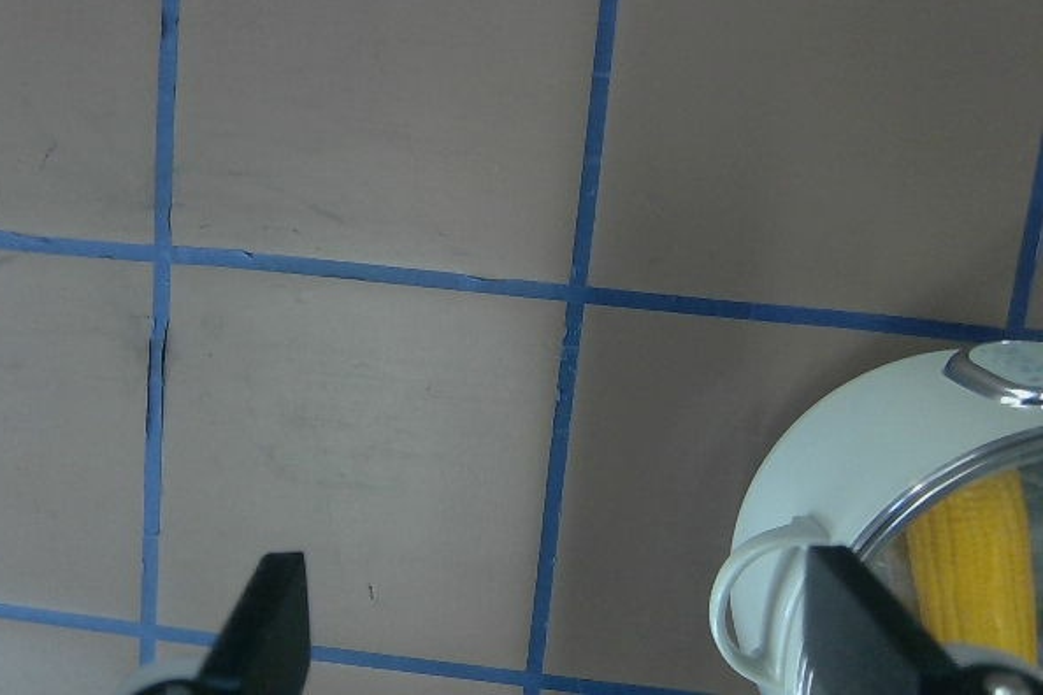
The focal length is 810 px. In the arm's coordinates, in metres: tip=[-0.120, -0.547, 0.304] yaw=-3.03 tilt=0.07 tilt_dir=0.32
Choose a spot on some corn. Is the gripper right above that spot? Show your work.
Corn: at (970, 544)
Spot straight below the gripper: (546, 313)
Error right in the picture ≈ 0.191 m
Error up in the picture ≈ -0.091 m
Picture right, in the arm's axes = (cos(yaw), sin(yaw)) = (cos(-3.03), sin(-3.03)) = (-0.994, -0.111)
Picture up, in the arm's axes = (-sin(yaw), cos(yaw)) = (0.111, -0.994)
Move = error right × picture right + error up × picture up = 0.191 × (-0.994, -0.111) + (-0.091) × (0.111, -0.994) = (-0.200, 0.069) m
Goal = tip + move = (-0.120, -0.547) + (-0.200, 0.069) = (-0.320, -0.478) m
Distance to move = √((-0.200)² + 0.069²) = 0.212 m
Lined up (within 0.02 m)? 0.212 ≥ 0.02, so no
